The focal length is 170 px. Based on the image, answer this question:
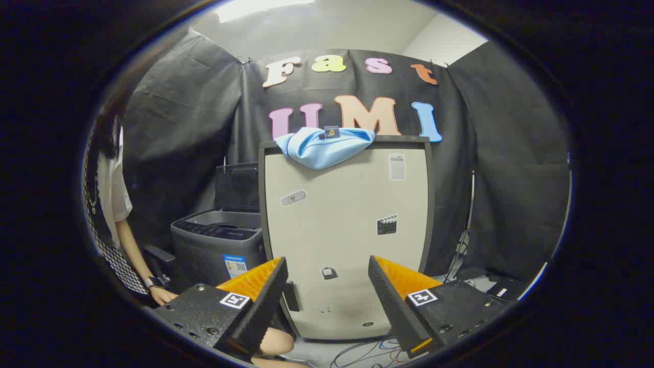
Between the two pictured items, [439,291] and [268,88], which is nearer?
[439,291]

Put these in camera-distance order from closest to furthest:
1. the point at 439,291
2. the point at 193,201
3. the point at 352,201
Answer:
the point at 439,291 < the point at 352,201 < the point at 193,201

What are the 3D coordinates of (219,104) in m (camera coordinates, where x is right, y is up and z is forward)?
(-0.619, 0.553, 0.651)

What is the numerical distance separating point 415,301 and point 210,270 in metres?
0.43

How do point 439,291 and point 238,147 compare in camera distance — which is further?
point 238,147

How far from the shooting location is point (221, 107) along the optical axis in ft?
2.20

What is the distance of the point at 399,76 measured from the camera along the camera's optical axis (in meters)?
0.71

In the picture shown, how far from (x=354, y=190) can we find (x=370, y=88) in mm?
794

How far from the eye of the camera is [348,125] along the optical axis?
733 millimetres

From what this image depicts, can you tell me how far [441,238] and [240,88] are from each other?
5.259 feet

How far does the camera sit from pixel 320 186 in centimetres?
27.8

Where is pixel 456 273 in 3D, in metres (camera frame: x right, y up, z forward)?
(0.795, -0.598, 0.701)

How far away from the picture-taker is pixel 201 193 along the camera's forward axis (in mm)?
712

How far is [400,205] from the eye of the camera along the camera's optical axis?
275 mm

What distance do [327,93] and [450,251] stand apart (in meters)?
1.26

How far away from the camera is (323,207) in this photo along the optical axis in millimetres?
279

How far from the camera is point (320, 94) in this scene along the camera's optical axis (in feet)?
2.43

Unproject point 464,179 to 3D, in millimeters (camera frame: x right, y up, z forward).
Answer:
(765, 73, 736)

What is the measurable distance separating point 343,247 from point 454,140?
36.43 inches

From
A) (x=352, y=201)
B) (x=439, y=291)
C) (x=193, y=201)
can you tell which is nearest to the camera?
(x=439, y=291)

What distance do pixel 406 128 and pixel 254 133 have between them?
797mm

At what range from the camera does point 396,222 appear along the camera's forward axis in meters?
0.28
